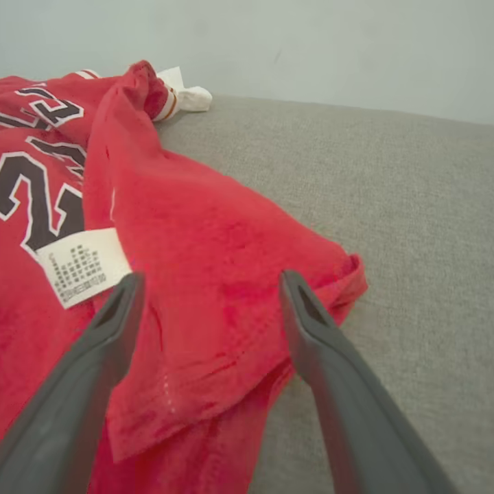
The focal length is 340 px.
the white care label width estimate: 0.030 m
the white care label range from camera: 0.124 m
